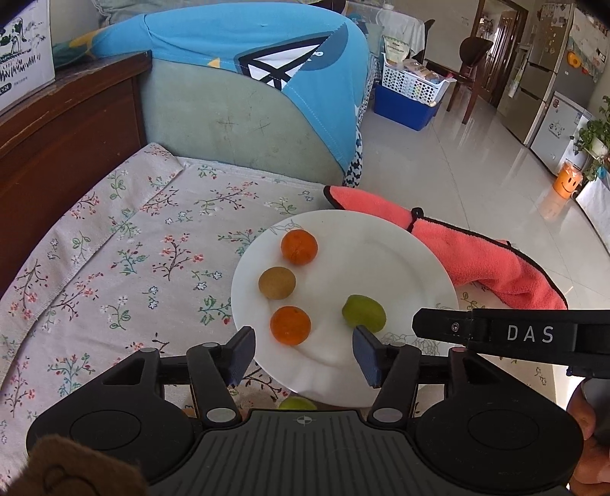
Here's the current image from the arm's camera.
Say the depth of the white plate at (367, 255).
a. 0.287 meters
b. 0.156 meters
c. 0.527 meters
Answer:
a
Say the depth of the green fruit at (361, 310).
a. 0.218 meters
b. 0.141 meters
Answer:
a
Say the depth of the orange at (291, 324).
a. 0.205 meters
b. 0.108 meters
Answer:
a
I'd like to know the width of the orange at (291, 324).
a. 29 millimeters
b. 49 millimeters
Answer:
a
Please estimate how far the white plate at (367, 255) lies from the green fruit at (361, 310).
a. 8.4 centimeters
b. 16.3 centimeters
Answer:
a
